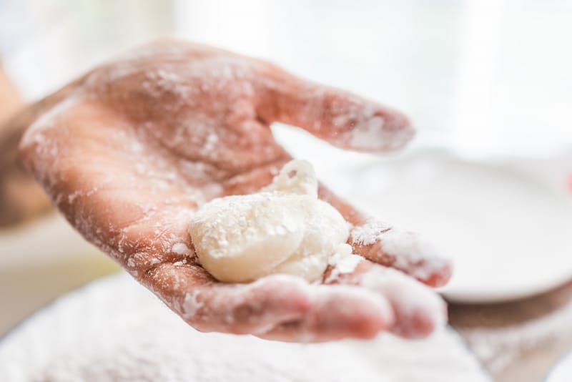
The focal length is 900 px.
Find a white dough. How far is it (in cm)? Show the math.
Position in the image: (270, 230)
Edges: (194, 246), (340, 214)
Apparent span = √((340 - 194)² + (246 - 214)²) = 149 px
Actual span ≈ 5.5 cm
Distance = focal length · actual span / apparent span = 900 · 5.5 / 149 = 33.2 cm
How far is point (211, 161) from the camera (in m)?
0.393
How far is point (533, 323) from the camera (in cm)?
46.0
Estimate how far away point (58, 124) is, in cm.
38.9
